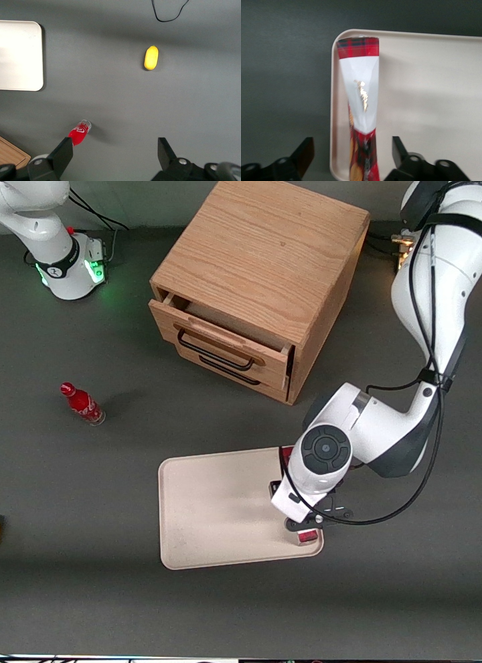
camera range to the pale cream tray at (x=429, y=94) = 247 millimeters
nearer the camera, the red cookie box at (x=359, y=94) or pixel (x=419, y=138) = the red cookie box at (x=359, y=94)
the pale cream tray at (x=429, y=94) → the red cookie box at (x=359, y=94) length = 161 millimeters
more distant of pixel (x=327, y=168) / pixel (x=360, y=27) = pixel (x=327, y=168)
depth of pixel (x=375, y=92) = 140 millimeters
